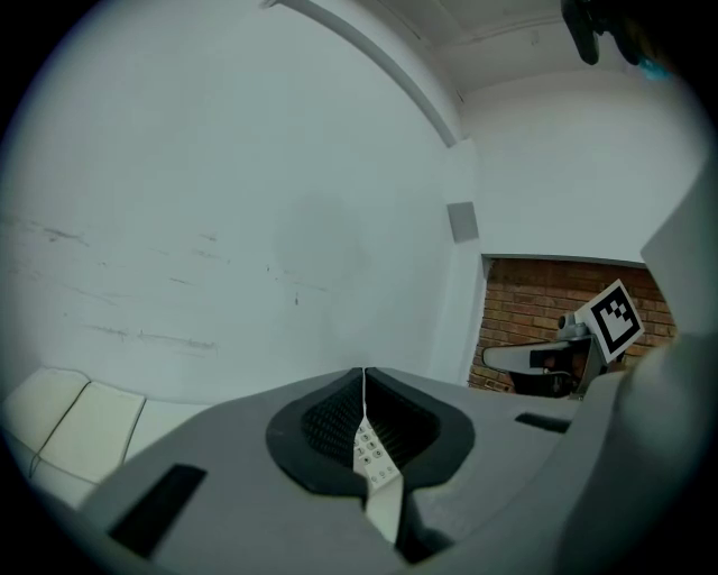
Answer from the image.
[request] point (319, 245) further from lens than point (448, 198)
Answer yes or no.
[reply] no
[request] point (417, 166) further from lens than point (210, 263)
Answer yes or no.
[reply] yes
[request] How much is the distance from point (481, 381) to point (210, 263) in centimeters? Number only.
[reply] 135.2
[request] If I'm looking through this camera, how far away is point (481, 381) in centimeters? Number only.
[reply] 84.4
[request] In this picture, how far from the camera is point (429, 261) in centimeters? Number only.
[reply] 74.7
[request] Depth of point (426, 174) from the viewer in centimeters? Number only.
[reply] 70.0
[request] Based on this photo, what's the distance between point (319, 245) and point (448, 198) in centimeters? Number only.
[reply] 82.9
[request] Please compute the straight-line distance between point (417, 166) and point (429, 261). Give it in centimeters. Number only.
[reply] 43.8
